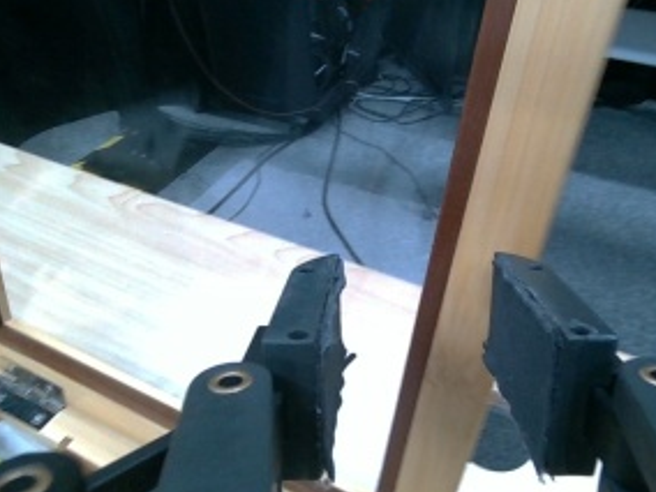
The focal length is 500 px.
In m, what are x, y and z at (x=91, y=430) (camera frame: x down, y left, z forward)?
(0.076, 0.096, 0.213)

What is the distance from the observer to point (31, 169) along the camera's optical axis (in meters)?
0.485

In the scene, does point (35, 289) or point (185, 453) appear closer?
point (185, 453)

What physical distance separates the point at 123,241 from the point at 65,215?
65 millimetres

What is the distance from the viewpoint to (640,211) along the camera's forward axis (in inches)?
54.47

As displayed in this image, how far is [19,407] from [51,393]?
1.6 cm

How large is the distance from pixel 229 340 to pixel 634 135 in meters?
1.806

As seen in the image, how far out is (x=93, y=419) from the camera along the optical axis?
21.6cm

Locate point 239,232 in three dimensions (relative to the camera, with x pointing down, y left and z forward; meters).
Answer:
(-0.011, 0.069, 0.410)

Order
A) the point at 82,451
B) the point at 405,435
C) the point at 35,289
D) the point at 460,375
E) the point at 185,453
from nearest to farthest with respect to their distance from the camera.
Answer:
the point at 185,453
the point at 460,375
the point at 405,435
the point at 82,451
the point at 35,289

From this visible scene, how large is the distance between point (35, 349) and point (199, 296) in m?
0.140

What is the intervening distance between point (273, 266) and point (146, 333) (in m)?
0.097

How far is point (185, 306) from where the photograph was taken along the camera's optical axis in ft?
1.170

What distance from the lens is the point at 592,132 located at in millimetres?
1681

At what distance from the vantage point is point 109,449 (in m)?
0.206

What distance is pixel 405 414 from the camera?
140mm

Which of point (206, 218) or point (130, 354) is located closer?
point (130, 354)

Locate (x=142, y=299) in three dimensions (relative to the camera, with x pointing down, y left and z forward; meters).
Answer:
(0.037, 0.128, 0.362)

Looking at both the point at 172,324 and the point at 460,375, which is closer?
the point at 460,375

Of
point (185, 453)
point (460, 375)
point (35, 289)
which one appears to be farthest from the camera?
point (35, 289)

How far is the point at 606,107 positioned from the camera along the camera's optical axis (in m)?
1.803

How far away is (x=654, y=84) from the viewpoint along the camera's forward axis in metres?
1.750

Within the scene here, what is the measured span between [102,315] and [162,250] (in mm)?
67
